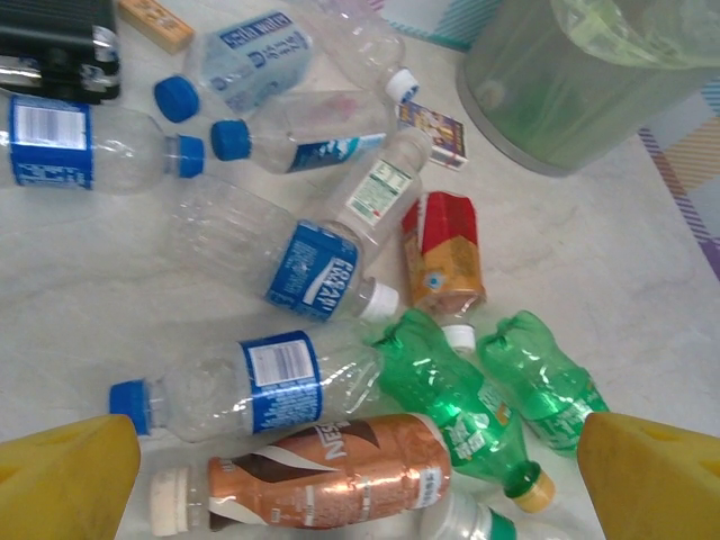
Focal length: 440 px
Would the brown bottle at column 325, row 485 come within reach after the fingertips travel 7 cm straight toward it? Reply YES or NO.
NO
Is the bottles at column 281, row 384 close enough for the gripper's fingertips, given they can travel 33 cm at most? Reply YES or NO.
YES
